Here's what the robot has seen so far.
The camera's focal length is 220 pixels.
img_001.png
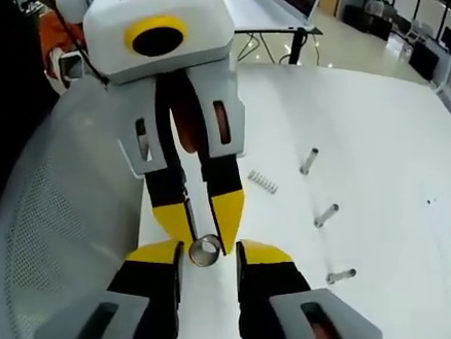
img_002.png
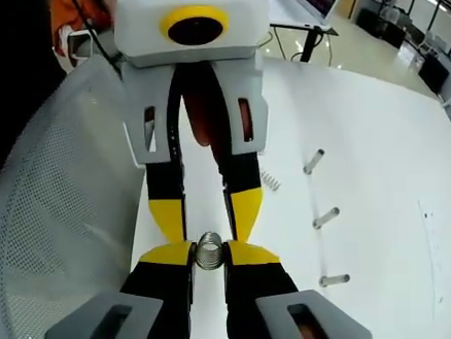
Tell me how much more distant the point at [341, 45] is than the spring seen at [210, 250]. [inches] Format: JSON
{"estimate_in": 89.0}
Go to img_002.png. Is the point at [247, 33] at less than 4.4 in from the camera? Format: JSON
{"estimate": true}
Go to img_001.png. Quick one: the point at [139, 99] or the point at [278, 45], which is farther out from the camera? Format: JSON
{"estimate": "point at [278, 45]"}
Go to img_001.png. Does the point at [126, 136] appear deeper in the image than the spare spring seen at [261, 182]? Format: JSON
{"estimate": false}
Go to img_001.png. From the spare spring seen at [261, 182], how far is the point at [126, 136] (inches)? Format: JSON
{"estimate_in": 10.0}
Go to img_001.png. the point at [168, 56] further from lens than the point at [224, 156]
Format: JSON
{"estimate": false}
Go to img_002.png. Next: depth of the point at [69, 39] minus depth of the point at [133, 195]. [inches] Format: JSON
{"estimate_in": 23.0}
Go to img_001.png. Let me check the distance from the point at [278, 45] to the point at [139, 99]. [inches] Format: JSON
{"estimate_in": 106.3}
